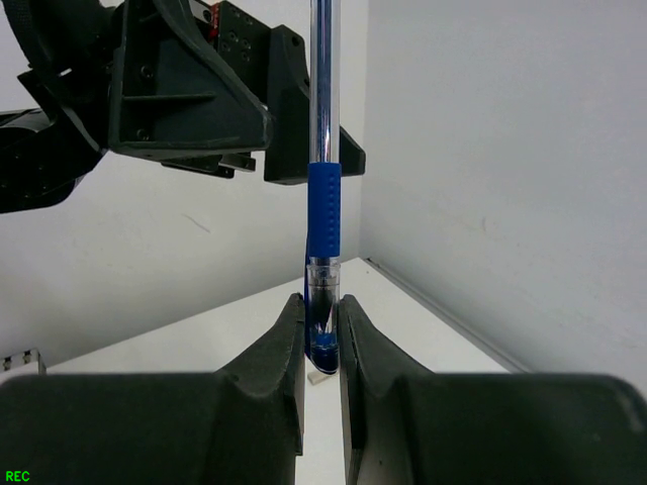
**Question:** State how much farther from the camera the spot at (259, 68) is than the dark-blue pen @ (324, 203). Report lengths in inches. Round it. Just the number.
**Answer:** 5

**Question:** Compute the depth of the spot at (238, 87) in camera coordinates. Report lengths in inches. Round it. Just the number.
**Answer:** 6

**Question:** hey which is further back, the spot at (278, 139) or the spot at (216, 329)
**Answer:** spot at (216, 329)

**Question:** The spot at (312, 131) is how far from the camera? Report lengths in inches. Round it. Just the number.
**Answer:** 5

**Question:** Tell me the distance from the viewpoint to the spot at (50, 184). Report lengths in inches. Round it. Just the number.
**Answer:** 11

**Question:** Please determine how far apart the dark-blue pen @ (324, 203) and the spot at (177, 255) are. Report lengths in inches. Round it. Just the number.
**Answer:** 32

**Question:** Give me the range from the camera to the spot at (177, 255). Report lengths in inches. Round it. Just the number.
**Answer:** 34

